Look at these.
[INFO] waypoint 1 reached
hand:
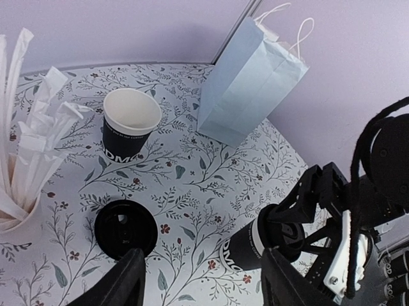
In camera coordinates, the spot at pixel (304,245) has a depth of 0.254 metres.
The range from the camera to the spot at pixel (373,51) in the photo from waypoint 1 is 0.473 metres.
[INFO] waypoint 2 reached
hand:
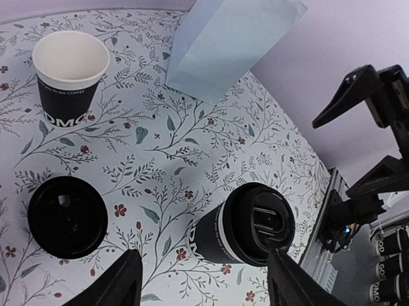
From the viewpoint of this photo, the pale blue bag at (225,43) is 0.330 metres away.
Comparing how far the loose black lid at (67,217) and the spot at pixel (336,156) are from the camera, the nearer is the loose black lid at (67,217).
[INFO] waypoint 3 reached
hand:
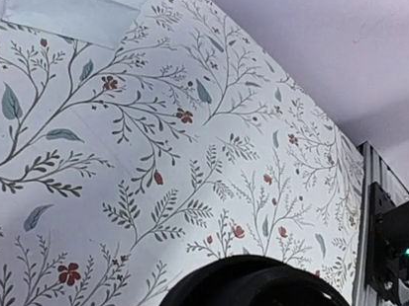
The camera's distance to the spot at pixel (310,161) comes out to 0.407 metres.
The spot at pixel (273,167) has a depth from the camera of 0.352 metres.
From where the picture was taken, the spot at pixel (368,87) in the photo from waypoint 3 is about 0.534 metres away.
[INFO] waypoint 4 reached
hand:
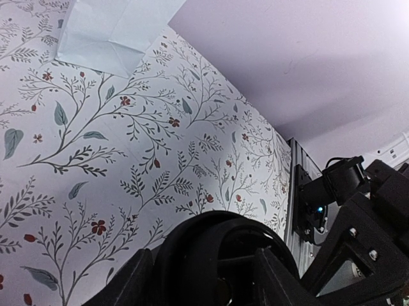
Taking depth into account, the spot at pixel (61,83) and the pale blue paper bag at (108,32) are 0.082 metres apart.
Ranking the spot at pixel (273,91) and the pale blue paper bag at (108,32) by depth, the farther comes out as the spot at pixel (273,91).
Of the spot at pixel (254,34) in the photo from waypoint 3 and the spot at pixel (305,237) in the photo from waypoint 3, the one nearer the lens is the spot at pixel (305,237) in the photo from waypoint 3.
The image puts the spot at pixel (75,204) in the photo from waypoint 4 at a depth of 0.164 metres.
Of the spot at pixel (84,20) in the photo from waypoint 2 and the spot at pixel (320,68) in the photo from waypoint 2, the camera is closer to the spot at pixel (84,20) in the photo from waypoint 2.
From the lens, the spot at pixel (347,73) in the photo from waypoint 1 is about 0.556 metres away.
